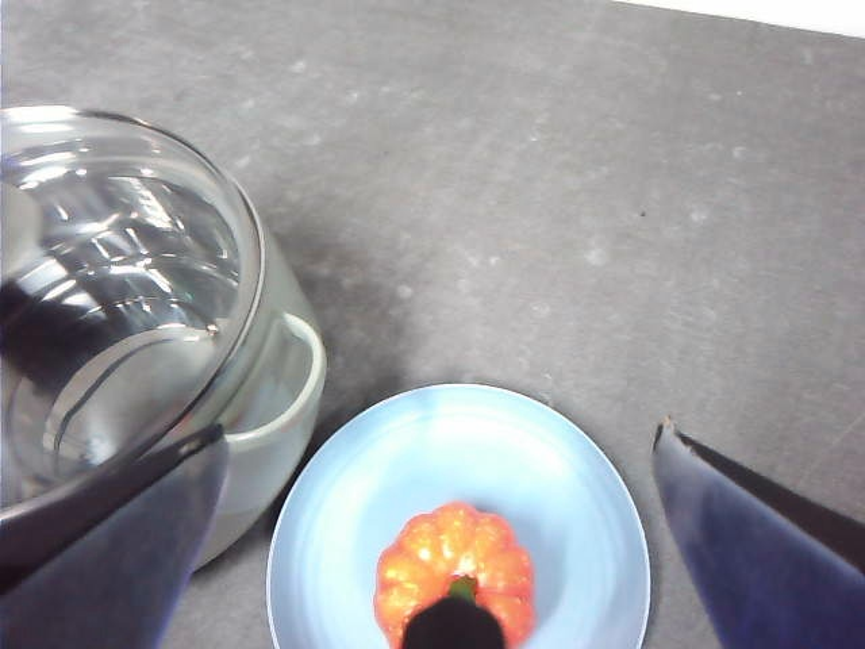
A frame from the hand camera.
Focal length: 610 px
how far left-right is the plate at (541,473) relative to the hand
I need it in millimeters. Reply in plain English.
Taken left-right from the claw, the plate at (541,473) is located 58 mm to the right.

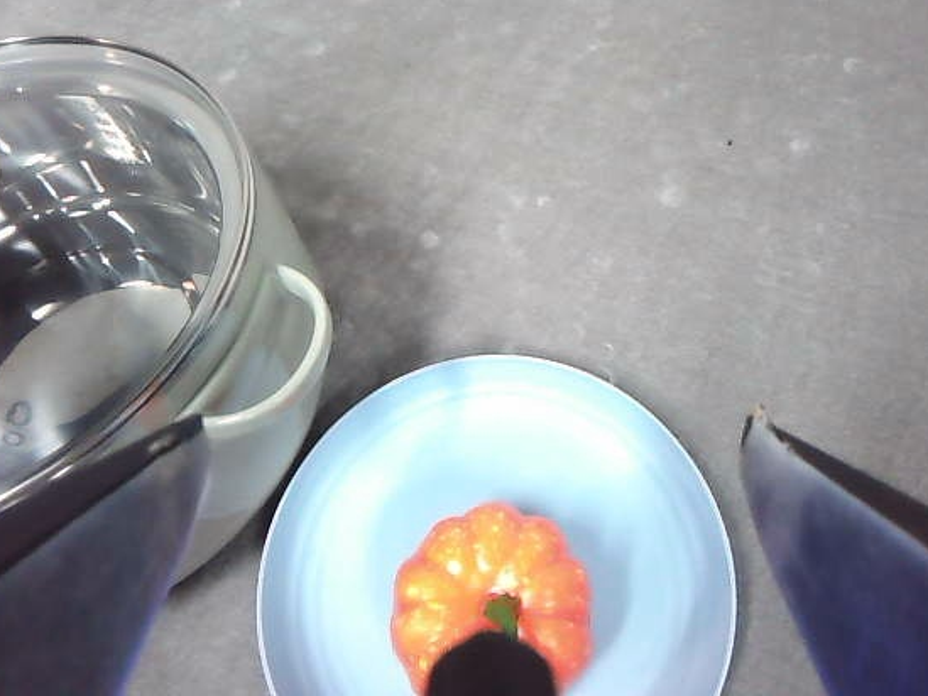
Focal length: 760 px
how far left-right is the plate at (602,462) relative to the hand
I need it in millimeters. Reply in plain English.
Taken left-right from the claw, the plate at (602,462) is located 59 mm to the right.

